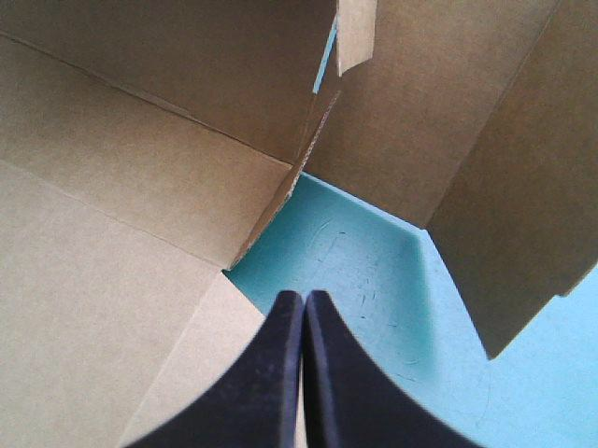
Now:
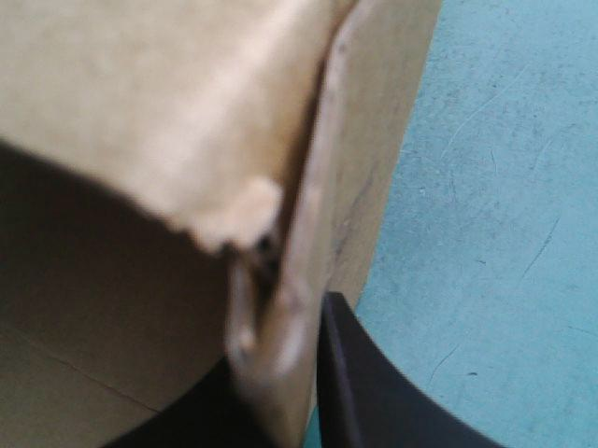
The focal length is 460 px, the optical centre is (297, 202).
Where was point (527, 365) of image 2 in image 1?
[375, 224]
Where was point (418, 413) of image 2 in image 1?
on the gripper
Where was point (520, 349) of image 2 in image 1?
[372, 215]
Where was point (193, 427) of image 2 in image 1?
on the gripper
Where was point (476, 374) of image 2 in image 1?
[341, 228]
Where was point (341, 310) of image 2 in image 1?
on the gripper
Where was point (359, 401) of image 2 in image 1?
on the gripper
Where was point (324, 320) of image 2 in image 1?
on the gripper
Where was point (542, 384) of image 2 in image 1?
[383, 235]
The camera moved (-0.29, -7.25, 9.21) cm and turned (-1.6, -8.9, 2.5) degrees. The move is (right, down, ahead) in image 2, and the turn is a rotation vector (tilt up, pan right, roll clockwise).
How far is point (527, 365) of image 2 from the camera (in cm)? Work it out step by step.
In image 1: (375, 224)
Lens distortion: small
With the camera's turn undone = (375, 224) rotated by (1.6, 8.9, -2.5) degrees = (452, 207)
Shift in y = 207 - 365 = -158 px
Pixels from centre = 207 - 202 = 5 px
Depth = (focal length * move down - pixels from centre * move ahead) / shift = (460 * (-7.25) - 5 * 9.21) / (-158) = (-3335 - 46.05) / (-158) = -3381.05 / (-158) = 21.4 cm
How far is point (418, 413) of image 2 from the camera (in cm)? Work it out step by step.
In image 1: it moves with the camera, so can't triangulate
Depth by eye ~ 6.8 cm
